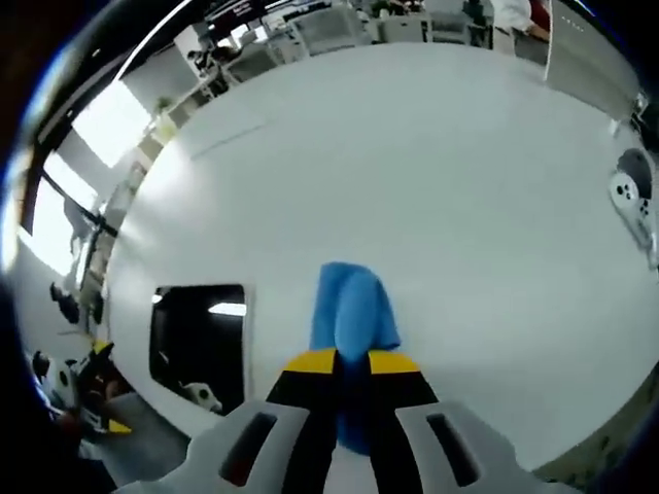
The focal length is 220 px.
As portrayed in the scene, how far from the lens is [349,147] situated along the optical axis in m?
0.282

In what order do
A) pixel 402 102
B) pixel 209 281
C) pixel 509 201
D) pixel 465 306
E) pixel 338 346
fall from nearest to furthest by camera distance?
pixel 338 346, pixel 465 306, pixel 509 201, pixel 209 281, pixel 402 102

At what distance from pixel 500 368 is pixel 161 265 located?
1.671ft

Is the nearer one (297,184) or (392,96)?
(297,184)

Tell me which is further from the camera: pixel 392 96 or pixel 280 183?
pixel 392 96

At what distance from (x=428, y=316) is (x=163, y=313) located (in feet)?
1.205

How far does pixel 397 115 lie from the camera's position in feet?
0.966

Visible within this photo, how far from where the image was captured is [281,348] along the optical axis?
190 mm

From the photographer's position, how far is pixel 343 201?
24.3 cm

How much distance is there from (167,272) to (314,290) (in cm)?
28.5

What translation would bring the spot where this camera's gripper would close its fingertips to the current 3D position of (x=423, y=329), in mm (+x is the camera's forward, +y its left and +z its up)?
(39, -59, -11)

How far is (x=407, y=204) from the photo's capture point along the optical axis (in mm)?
221

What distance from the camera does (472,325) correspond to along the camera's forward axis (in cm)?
15.6

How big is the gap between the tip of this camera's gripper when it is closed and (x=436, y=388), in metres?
0.091

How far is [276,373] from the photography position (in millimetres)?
180

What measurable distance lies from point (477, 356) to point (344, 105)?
0.433 meters

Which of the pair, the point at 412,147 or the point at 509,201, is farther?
the point at 412,147

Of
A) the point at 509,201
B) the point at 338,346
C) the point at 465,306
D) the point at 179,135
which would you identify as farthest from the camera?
the point at 179,135

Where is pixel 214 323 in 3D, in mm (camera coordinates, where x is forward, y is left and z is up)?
(214, 149, -85)

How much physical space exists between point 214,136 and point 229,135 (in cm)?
8.6

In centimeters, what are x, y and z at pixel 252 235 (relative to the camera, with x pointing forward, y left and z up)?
(25.8, 11.2, 2.1)

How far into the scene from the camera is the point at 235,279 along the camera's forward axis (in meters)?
0.237

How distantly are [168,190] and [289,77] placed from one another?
51.5cm

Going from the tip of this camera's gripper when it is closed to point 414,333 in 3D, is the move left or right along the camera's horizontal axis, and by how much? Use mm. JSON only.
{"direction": "right", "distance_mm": 51}

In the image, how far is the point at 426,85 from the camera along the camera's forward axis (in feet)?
1.079

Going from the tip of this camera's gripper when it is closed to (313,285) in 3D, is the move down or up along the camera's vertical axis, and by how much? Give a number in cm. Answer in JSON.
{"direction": "up", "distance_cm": 2.2}

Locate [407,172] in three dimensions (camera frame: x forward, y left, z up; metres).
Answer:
(0.239, -0.078, 0.094)
